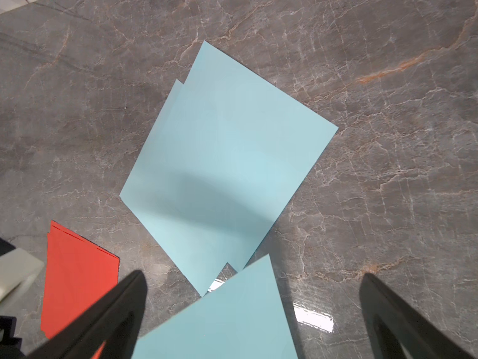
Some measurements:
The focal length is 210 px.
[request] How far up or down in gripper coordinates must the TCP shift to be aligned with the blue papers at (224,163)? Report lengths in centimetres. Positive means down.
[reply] 2.6
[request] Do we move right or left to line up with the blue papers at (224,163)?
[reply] left
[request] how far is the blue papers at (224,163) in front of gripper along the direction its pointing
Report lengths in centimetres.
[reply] 16.9
